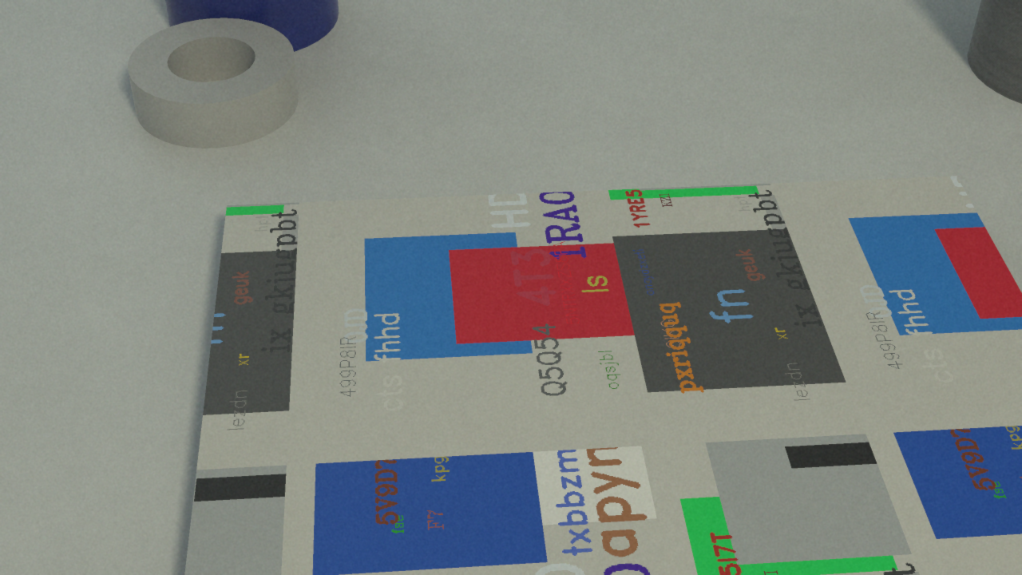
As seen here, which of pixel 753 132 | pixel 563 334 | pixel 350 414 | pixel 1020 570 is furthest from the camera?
pixel 753 132

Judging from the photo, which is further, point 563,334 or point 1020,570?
point 563,334

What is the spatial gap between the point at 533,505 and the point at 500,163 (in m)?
0.175

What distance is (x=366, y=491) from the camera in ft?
1.194

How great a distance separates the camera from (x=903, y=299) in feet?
1.395

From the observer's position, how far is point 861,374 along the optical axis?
400 millimetres

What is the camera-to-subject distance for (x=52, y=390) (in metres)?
0.413

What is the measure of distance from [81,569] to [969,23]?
1.365 ft

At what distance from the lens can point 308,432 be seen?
0.380 m

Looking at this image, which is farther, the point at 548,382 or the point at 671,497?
the point at 548,382

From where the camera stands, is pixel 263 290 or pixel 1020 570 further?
pixel 263 290

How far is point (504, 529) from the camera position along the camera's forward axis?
0.355 m

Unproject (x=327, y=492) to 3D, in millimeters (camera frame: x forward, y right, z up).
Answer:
(364, -47, -53)

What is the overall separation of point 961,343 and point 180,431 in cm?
22.7

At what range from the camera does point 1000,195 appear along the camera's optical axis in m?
0.493

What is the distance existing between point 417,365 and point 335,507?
0.056 meters

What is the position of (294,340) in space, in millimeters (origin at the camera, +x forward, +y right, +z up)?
(408, -63, -15)

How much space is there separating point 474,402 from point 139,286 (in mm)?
128

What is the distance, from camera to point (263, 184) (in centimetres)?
49.2

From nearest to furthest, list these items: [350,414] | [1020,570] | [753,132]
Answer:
[1020,570], [350,414], [753,132]

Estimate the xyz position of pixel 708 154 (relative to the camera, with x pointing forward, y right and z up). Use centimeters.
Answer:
(51.0, 7.2, 4.8)

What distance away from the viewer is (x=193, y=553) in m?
0.348

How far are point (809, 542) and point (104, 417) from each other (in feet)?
0.657
